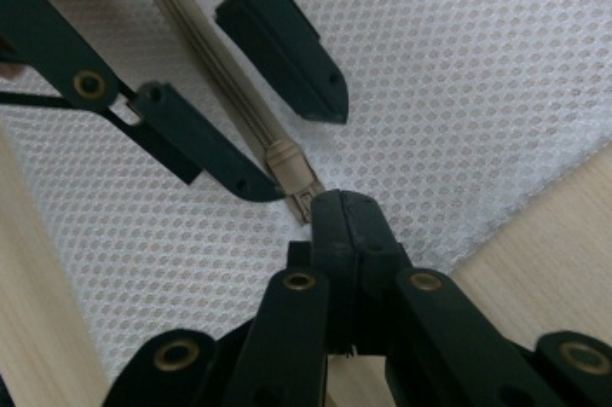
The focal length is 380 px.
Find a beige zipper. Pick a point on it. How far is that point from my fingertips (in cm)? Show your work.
Where the fingertips would meet: at (337, 227), depth ≈ 11.2 cm
Beige zipper: at (276, 151), depth ≈ 10.4 cm
Ahead = object depth - fingertip depth = 10.4 - 11.2 = -0.8 cm
Right of the fingertips ≈ -1.7 cm
Down from the fingertips ≈ -2.2 cm
Distance = √(ahead² + right² + down²) = √((-0.8)² + (-1.7)² + (-2.2)²) = 2.9 cm
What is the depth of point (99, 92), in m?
0.08
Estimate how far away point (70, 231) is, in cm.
12.6
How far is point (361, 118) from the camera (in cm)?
11.5
